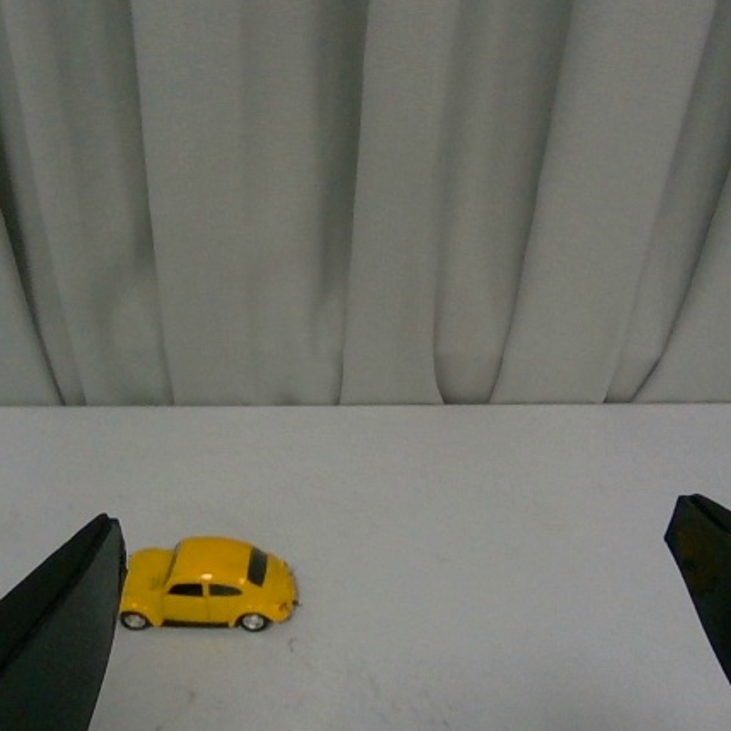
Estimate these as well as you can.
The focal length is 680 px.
* **range to the toy @ (x=212, y=581) from gripper tips:** 27.3 cm
